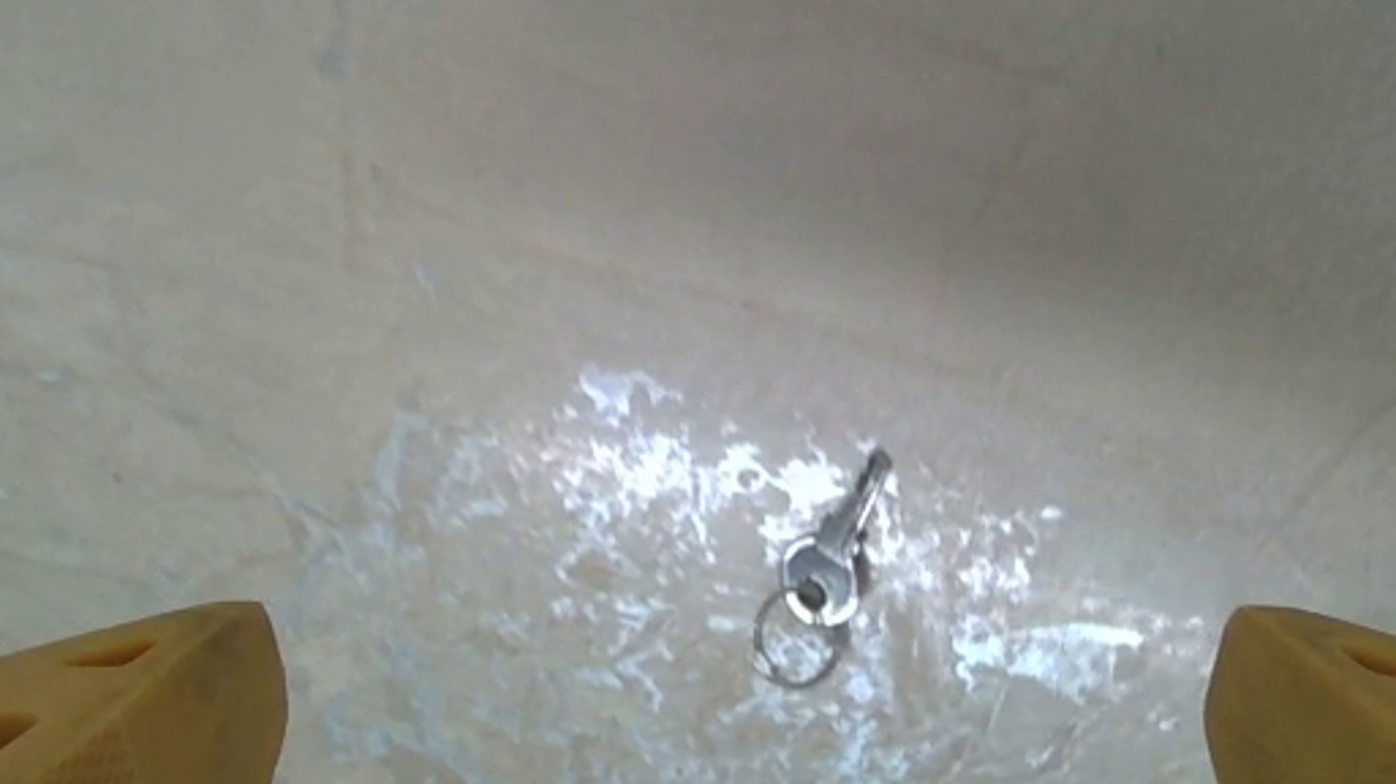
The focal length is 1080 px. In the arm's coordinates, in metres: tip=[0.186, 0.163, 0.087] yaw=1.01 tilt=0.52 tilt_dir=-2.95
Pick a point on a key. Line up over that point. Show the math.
Key: at (831, 562)
Spot straight below the gripper: (931, 444)
Error right in the picture ≈ -0.016 m
Error up in the picture ≈ -0.022 m
Picture right, in the arm's axes = (cos(yaw), sin(yaw)) = (cos(1.01), sin(1.01)) = (0.532, 0.847)
Picture up, in the arm's axes = (-sin(yaw), cos(yaw)) = (-0.847, 0.532)
Move = error right × picture right + error up × picture up = -0.016 × (0.532, 0.847) + (-0.022) × (-0.847, 0.532) = (0.010, -0.025) m
Goal = tip + move = (0.186, 0.163) + (0.010, -0.025) = (0.196, 0.138) m
Length of the move = √(0.010² + (-0.025)²) = 0.027 m
Lined up before moving (within 0.02 m)? 0.027 ≥ 0.02, so no
